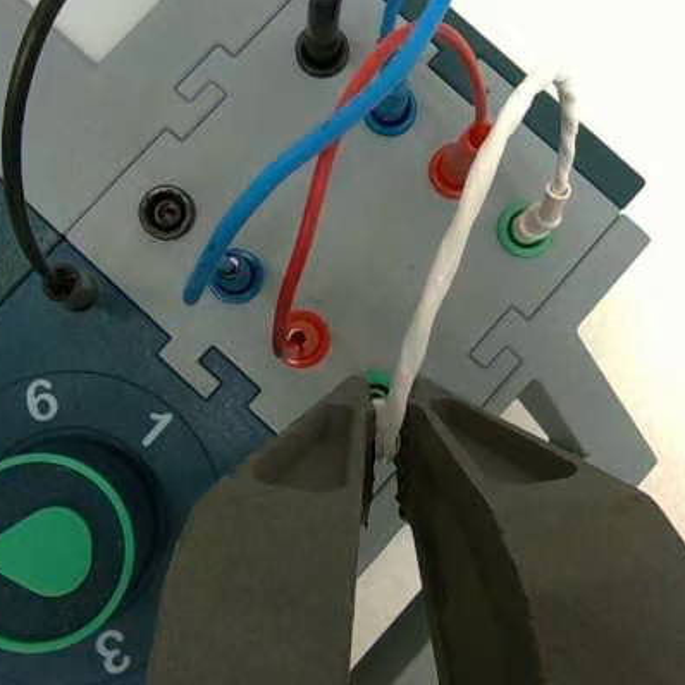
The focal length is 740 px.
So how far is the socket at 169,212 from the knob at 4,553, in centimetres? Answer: about 8.4 cm
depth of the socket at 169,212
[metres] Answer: about 0.180 m
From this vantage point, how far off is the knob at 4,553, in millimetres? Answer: about 153 mm
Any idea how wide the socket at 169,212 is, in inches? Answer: about 0.6 in
